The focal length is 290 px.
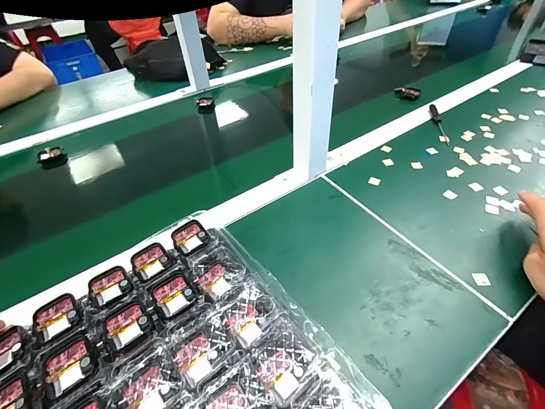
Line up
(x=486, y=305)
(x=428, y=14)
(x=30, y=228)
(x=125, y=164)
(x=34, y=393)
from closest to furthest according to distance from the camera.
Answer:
(x=34, y=393) → (x=486, y=305) → (x=125, y=164) → (x=30, y=228) → (x=428, y=14)

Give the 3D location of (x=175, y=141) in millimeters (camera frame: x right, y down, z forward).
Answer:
(-277, -178, 813)

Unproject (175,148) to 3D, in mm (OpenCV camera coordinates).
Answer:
(-279, -162, 821)

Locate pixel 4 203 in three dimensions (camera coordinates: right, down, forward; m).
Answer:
(-0.820, -0.004, 0.872)

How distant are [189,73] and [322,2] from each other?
0.506m

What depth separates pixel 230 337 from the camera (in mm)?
262

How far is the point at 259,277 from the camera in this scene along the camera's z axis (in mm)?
300

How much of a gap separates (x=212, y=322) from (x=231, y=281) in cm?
4.5

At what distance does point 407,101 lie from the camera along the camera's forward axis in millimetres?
653

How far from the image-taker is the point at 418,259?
1.163ft

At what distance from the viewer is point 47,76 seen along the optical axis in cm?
81.2

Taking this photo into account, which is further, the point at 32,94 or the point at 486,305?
the point at 32,94

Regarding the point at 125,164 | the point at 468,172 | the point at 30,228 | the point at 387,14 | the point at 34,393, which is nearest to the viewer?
the point at 34,393

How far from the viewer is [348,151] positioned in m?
0.514

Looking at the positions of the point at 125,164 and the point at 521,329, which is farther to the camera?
the point at 125,164

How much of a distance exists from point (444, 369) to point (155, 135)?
30.24 inches

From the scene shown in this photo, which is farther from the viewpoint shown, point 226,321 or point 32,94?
point 32,94

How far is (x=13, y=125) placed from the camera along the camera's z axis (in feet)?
2.475

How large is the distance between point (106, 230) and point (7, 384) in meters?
0.574

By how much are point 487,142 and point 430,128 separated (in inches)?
3.88

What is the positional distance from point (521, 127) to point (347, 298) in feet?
1.693

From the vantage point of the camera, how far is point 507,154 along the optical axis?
0.487 m

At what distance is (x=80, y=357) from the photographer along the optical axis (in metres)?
0.251
